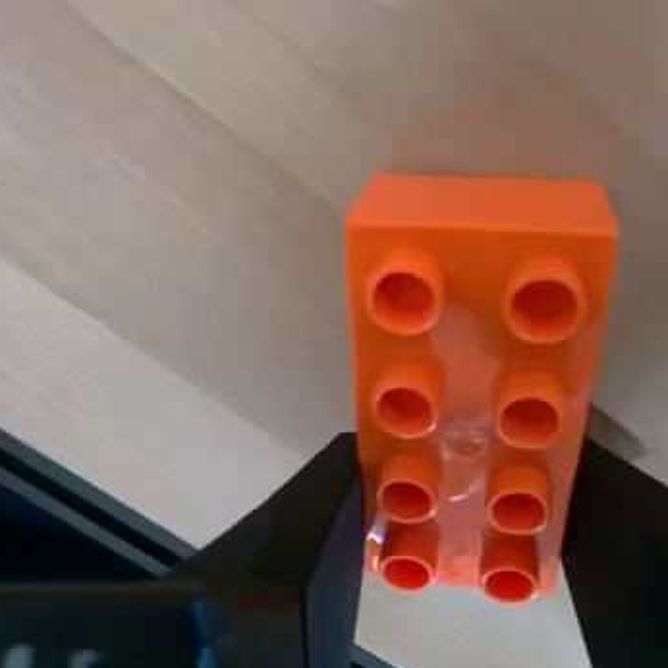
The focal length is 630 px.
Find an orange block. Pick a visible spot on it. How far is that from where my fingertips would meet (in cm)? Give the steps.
Where the fingertips would meet: at (455, 456), depth ≈ 10.9 cm
Orange block: at (479, 253), depth ≈ 7.3 cm
Forward = object depth − fingertip depth = 7.3 − 10.9 = -3.6 cm
Right of the fingertips ≈ -0.1 cm
Down from the fingertips ≈ -3.0 cm
Total distance = √(forward² + right² + down²) = √((-3.6)² + (-0.1)² + (-3.0)²) = 4.7 cm
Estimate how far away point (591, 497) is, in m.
0.085
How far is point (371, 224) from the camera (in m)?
0.072
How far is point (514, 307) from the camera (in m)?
0.074
